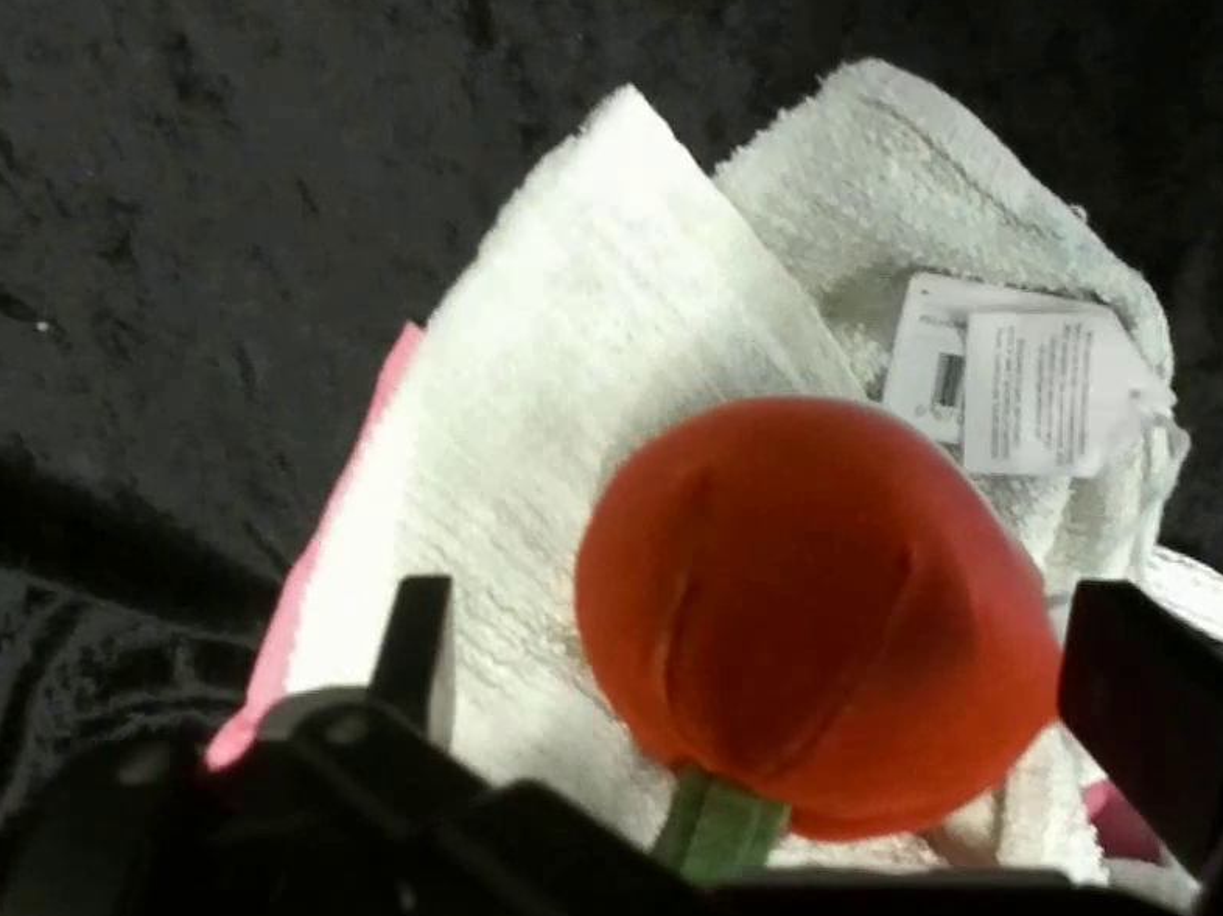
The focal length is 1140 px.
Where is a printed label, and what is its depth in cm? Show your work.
Pixel: (1035, 388)
Opposite edges: (887, 361), (1144, 409)
Size in the image = sqrt((1144 - 887)^2 + (409 - 361)^2) = 261 px
True size: about 5.3 cm
Distance from the camera = focal length * true size / size in the image = 1140 * 5.3 / 261 = 23.1 cm
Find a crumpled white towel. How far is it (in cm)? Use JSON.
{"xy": [543, 406], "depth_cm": 23.4}
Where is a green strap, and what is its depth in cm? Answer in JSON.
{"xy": [721, 826], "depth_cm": 19.3}
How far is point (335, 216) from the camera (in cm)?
25.6
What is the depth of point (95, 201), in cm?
25.9
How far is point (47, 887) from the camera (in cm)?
9.1
